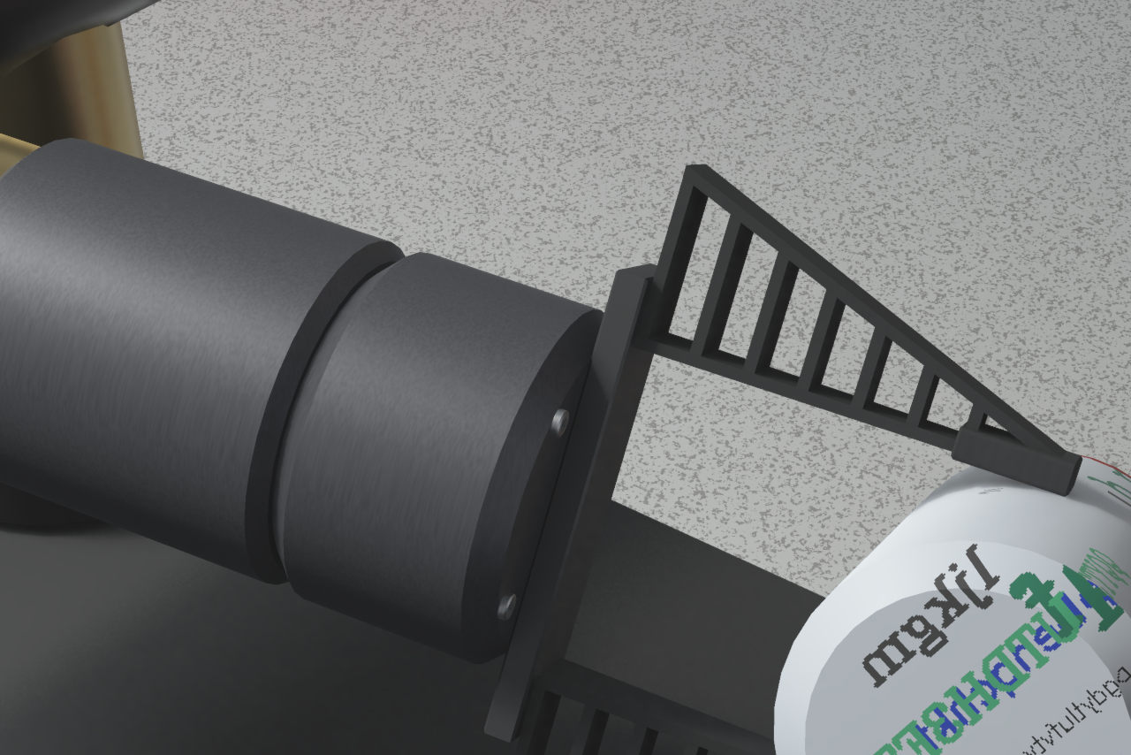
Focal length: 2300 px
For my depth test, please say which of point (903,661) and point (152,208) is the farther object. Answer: Point (152,208)
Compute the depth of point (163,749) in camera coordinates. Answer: 0.549 m
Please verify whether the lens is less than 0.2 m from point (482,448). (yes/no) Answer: No
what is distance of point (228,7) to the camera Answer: 2.024 m
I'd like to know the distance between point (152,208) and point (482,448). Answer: 0.081 m
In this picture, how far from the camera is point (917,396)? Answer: 0.393 m
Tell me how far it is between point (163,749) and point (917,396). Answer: 0.236 m
